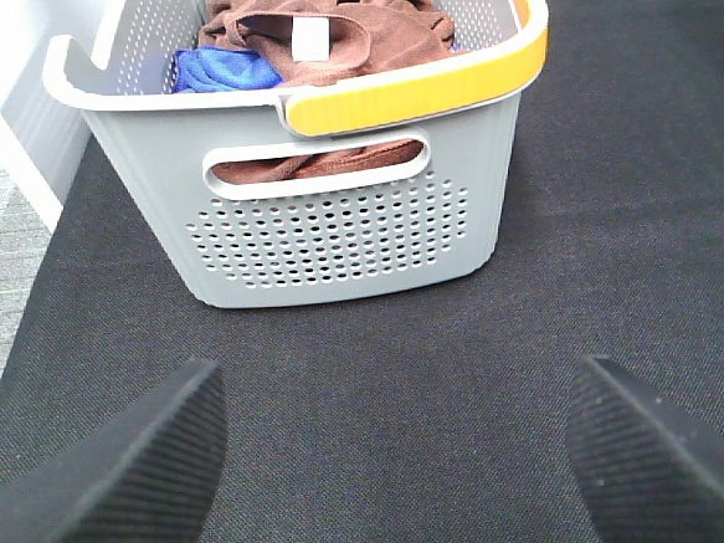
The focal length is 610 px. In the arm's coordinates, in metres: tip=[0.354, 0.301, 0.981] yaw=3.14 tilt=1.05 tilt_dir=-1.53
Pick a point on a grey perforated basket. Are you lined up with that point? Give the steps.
Grey perforated basket: at (347, 231)
Spot straight below the gripper: below the image
Gap right in the image: about -0.036 m
Gap up in the image: about 0.190 m
Image right, in the arm's axes = (cos(yaw), sin(yaw)) = (cos(3.14), sin(3.14)) = (-1.000, 0.002)
Image up, in the arm's axes = (-sin(yaw), cos(yaw)) = (-0.002, -1.000)
Move = gap right * image right + gap up * image up = -0.036 * (-1.000, 0.002) + 0.190 * (-0.002, -1.000) = (0.036, -0.190) m
Target = tip + move = (0.354, 0.301) + (0.036, -0.190) = (0.390, 0.111) m
Distance to move = sqrt(0.036^2 + (-0.190)^2) = 0.193 m
Lined up (within 0.02 m)? 0.193 >= 0.02, so no
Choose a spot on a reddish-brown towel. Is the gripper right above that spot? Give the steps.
Reddish-brown towel: at (337, 26)
Spot straight below the gripper: below the image
Gap right in the image: about -0.049 m
Gap up in the image: about 0.365 m
Image right, in the arm's axes = (cos(yaw), sin(yaw)) = (cos(3.14), sin(3.14)) = (-1.000, 0.002)
Image up, in the arm's axes = (-sin(yaw), cos(yaw)) = (-0.002, -1.000)
Move = gap right * image right + gap up * image up = -0.049 * (-1.000, 0.002) + 0.365 * (-0.002, -1.000) = (0.048, -0.365) m
Target = tip + move = (0.354, 0.301) + (0.048, -0.365) = (0.402, -0.064) m
Distance to move = sqrt(0.048^2 + (-0.365)^2) = 0.368 m
Lined up (within 0.02 m)? 0.368 >= 0.02, so no
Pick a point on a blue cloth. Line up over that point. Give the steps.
Blue cloth: at (224, 73)
Spot straight below the gripper: below the image
Gap right in the image: about -0.146 m
Gap up in the image: about 0.367 m
Image right, in the arm's axes = (cos(yaw), sin(yaw)) = (cos(3.14), sin(3.14)) = (-1.000, 0.002)
Image up, in the arm's axes = (-sin(yaw), cos(yaw)) = (-0.002, -1.000)
Move = gap right * image right + gap up * image up = -0.146 * (-1.000, 0.002) + 0.367 * (-0.002, -1.000) = (0.145, -0.367) m
Target = tip + move = (0.354, 0.301) + (0.145, -0.367) = (0.499, -0.066) m
Distance to move = sqrt(0.145^2 + (-0.367)^2) = 0.395 m
Lined up before moving (within 0.02 m)? 0.395 >= 0.02, so no
